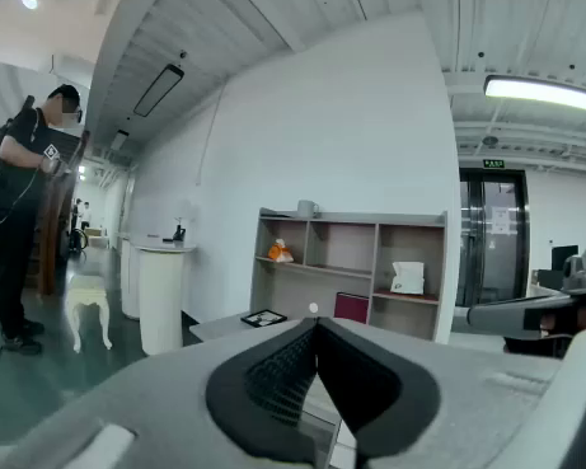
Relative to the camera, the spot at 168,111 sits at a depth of 2.39 meters.
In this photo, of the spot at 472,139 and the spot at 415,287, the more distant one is the spot at 472,139.
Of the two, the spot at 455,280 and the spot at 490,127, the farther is the spot at 490,127.
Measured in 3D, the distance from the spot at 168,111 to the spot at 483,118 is 4.24 meters.
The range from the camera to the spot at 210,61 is 1.55 meters.
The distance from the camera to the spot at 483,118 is 1.33 meters.
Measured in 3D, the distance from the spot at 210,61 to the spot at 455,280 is 2.71 meters.
